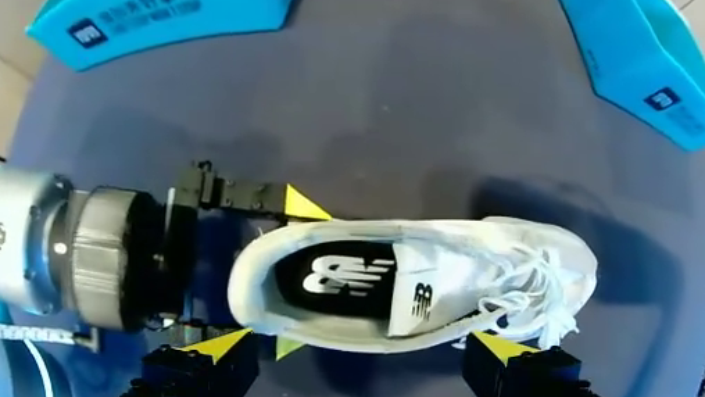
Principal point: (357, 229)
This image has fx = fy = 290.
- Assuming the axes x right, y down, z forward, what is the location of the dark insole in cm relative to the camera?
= (-1.9, 3.3, 19.9)
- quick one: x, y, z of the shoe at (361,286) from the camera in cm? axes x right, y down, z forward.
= (0.0, 4.0, 20.2)
